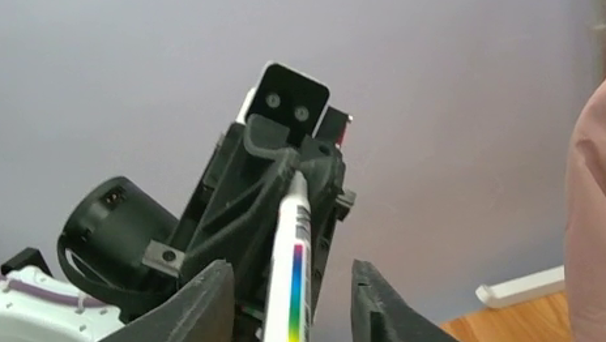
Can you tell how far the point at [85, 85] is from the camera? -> The camera is 0.638 m from the point at [85, 85].
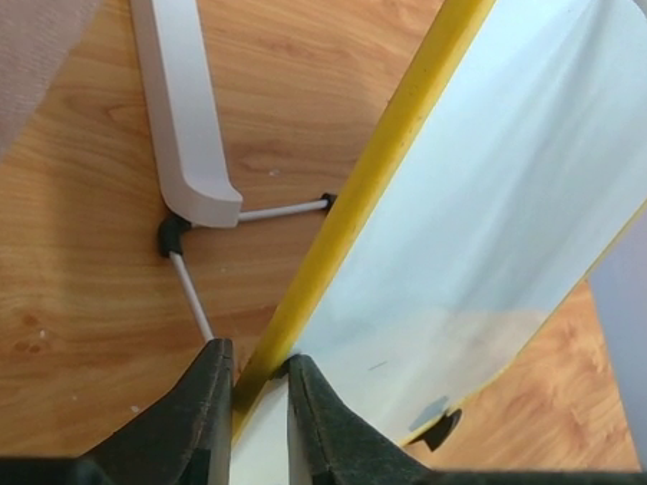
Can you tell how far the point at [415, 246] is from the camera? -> The camera is 0.146 m from the point at [415, 246].
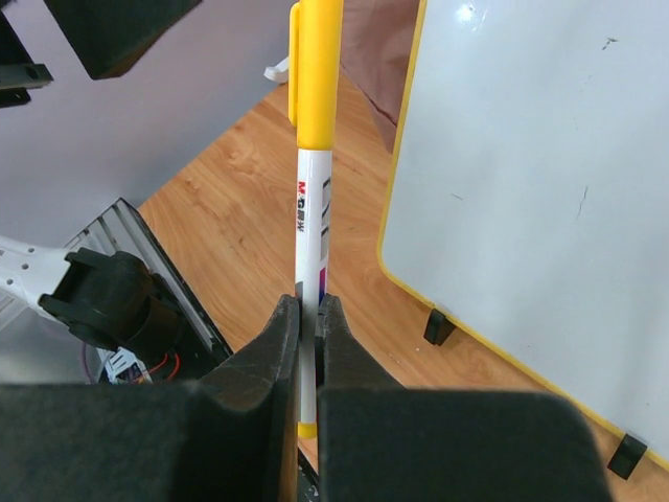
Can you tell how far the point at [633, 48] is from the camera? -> The camera is 0.236 m from the point at [633, 48].
